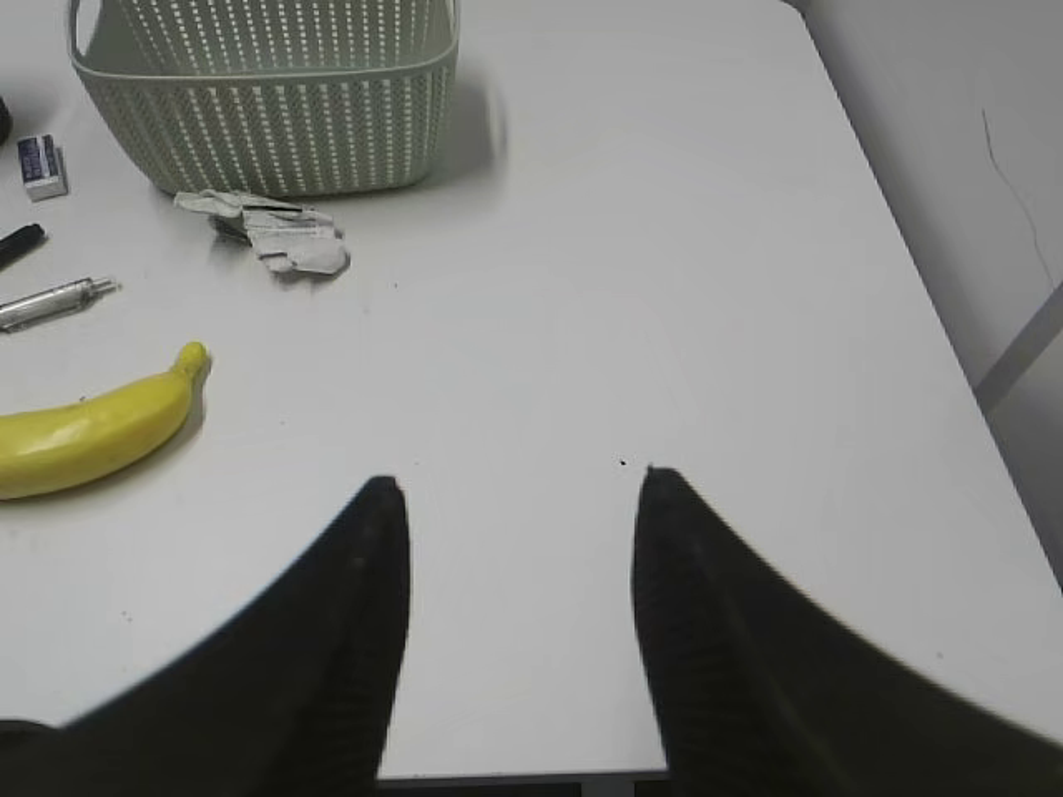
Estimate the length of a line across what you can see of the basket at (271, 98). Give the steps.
Physical span ≈ 17.9 cm
Edges: (92, 98), (449, 98)
Span in the image = 449 - 92 = 357 px
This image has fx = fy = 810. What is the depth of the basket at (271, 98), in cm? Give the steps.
Distance from the camera = focal length * physical span / span in the image = 810 * 17.9 / 357 = 40.6 cm
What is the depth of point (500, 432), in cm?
39.6
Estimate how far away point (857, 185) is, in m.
0.528
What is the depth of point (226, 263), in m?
0.454
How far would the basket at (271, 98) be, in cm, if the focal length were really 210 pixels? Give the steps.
Distance from the camera = focal length * physical span / span in the image = 210 * 17.9 / 357 = 10.5 cm
